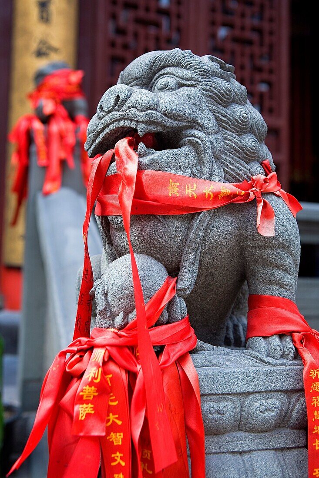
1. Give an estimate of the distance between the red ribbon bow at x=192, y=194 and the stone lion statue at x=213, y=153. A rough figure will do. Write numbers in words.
Ninety-four millimetres.
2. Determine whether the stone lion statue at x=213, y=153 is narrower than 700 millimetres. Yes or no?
Yes.
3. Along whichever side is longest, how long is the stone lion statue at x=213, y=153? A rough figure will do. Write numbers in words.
Five hundred thirty-nine millimetres.
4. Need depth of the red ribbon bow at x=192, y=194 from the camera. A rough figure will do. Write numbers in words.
One thousand one hundred fifty-nine millimetres.
